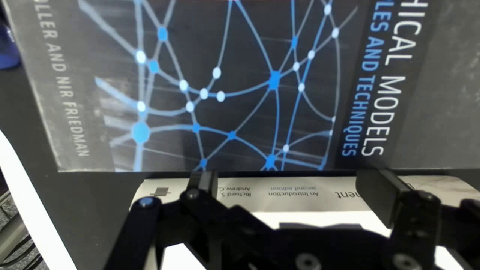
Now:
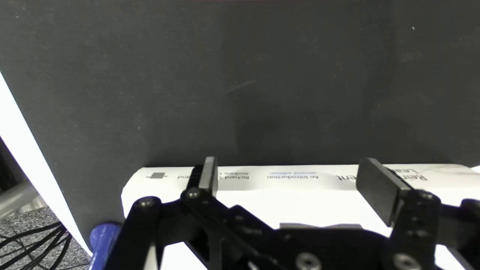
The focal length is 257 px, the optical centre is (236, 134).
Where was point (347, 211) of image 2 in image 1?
out of view
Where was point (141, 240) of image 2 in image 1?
on the gripper
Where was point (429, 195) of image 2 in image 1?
on the gripper
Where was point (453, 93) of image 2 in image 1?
out of view
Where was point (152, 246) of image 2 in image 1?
on the gripper
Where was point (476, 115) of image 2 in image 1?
out of view
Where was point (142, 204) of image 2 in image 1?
on the gripper
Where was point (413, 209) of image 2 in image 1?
on the gripper
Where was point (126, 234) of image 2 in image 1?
on the gripper
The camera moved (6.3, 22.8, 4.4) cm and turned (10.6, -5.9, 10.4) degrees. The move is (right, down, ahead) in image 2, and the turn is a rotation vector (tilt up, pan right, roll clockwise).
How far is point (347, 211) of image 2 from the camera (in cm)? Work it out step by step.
Same point in image 1: out of view, so can't triangulate
Depth ≈ 16.6 cm
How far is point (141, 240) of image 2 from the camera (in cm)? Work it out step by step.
Same point in image 1: it moves with the camera, so can't triangulate
Depth ≈ 8.5 cm
